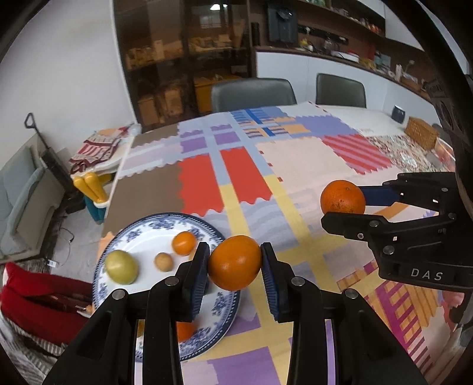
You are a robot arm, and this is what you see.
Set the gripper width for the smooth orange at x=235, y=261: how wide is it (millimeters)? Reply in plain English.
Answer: My estimate is 37mm.
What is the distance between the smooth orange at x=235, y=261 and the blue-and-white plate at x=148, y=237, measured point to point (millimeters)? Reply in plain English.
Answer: Approximately 203mm.
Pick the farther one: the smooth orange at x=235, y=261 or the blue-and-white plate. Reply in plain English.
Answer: The farther one is the blue-and-white plate.
